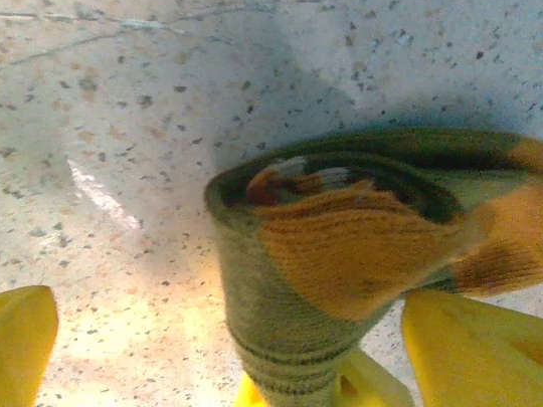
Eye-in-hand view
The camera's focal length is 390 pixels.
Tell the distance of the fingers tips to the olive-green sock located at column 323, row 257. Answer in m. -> 0.026 metres.
